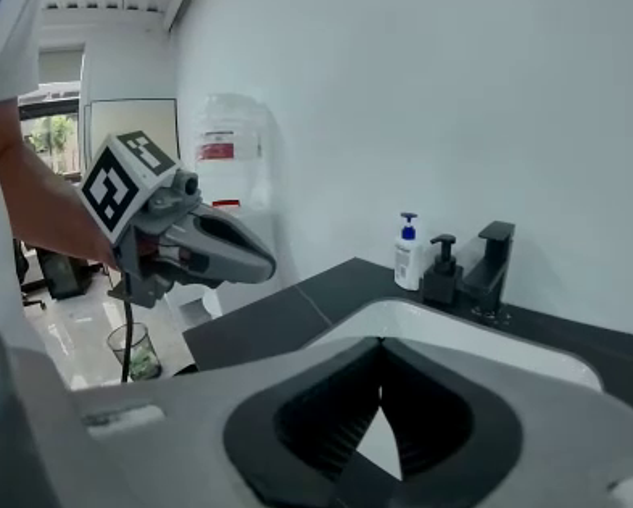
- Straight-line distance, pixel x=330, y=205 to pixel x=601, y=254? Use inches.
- 26.0 inches
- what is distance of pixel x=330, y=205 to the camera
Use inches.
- 28.1 inches
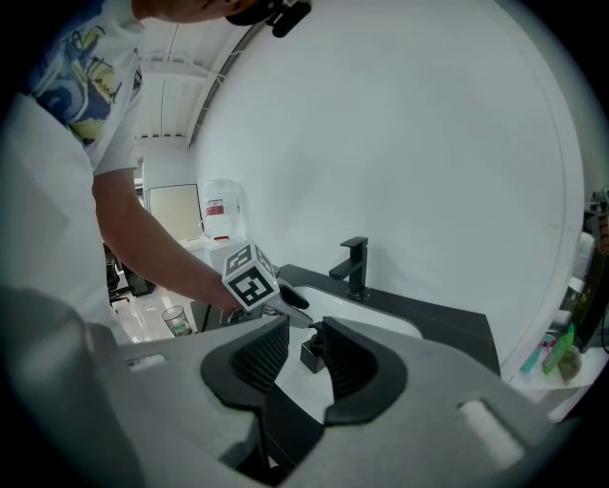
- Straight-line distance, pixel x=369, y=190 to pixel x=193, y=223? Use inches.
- 112.8 inches
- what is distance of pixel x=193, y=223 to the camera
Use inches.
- 86.6 inches
